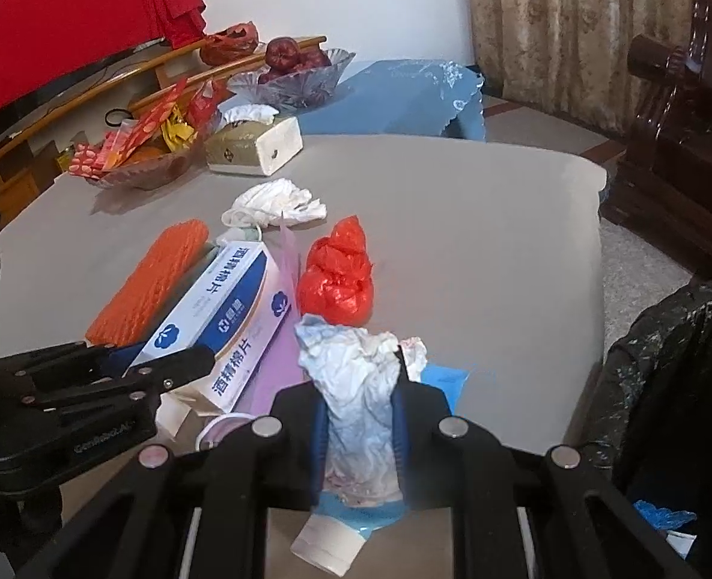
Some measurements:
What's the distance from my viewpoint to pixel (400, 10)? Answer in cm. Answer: Around 169.1 cm
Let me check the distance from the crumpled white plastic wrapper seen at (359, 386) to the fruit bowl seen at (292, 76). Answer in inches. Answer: Around 23.6 in
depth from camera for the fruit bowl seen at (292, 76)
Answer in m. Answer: Around 0.547 m
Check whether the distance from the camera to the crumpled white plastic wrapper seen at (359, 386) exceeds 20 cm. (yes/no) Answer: No
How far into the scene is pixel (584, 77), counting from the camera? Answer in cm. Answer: Around 140.9 cm
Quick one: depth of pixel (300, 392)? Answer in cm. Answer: Around 9.5 cm
